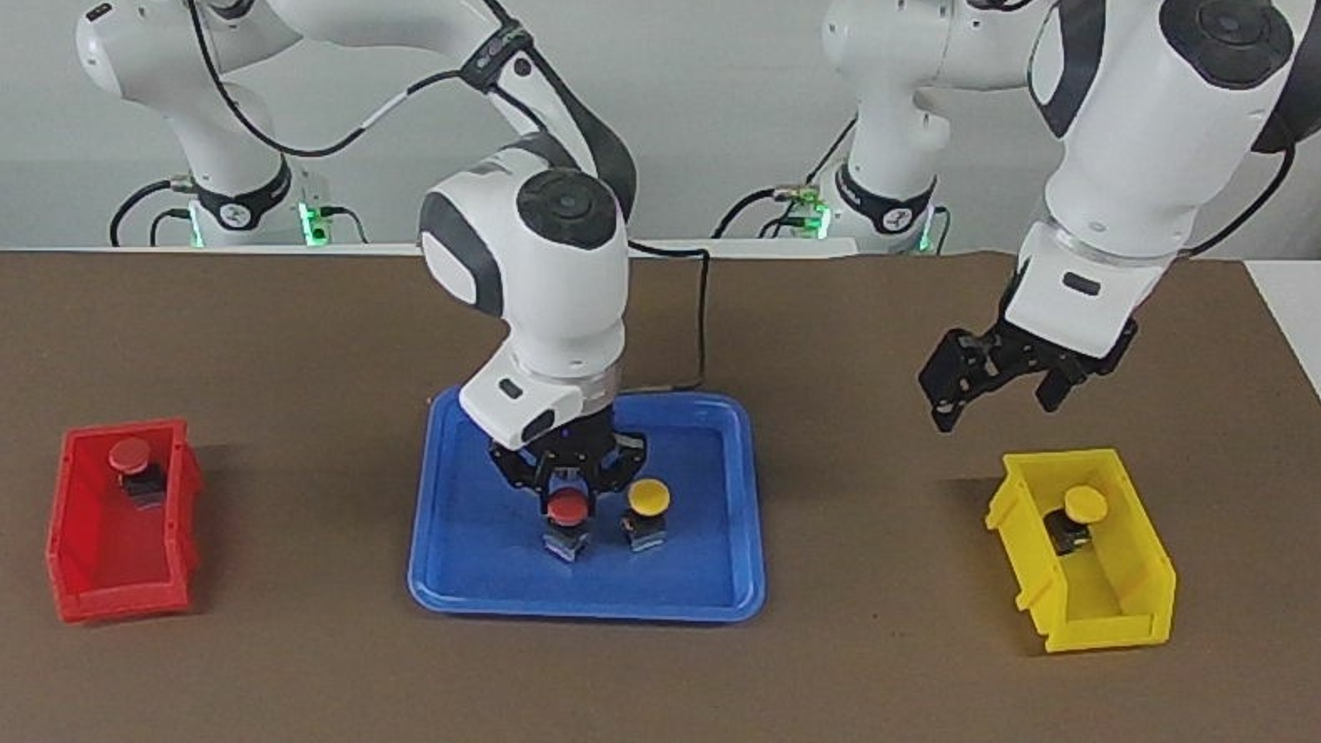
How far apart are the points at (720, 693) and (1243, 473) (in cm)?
62.4
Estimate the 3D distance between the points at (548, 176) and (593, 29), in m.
1.128
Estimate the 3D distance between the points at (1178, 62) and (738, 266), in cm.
71.4
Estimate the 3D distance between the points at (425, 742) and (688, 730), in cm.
23.1
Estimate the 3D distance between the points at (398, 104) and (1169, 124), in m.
1.446
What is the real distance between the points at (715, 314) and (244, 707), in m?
0.665
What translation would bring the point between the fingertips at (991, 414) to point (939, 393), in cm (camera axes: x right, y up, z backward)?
-6.6, 1.3, 6.8
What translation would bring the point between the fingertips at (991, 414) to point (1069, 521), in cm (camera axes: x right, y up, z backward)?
14.3, -9.6, -16.3
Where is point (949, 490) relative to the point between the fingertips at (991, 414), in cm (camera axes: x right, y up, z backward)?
5.5, -6.8, -23.4
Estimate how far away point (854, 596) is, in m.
0.982
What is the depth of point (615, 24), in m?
1.686
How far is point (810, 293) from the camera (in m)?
1.213
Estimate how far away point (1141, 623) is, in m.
0.929
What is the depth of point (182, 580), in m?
0.931
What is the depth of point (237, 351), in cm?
114.4
